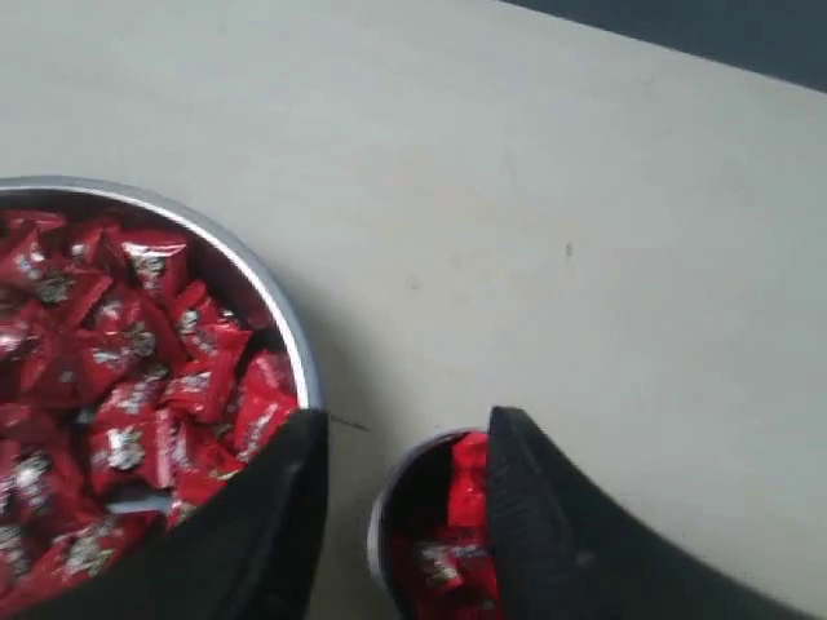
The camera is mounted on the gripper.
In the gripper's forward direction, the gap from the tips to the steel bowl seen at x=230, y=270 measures 14.8 cm.
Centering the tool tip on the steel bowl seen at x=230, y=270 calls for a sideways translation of 7.3 cm to the left.
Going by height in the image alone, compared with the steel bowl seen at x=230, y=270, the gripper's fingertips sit lower.
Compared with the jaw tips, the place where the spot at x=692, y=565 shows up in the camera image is lower.
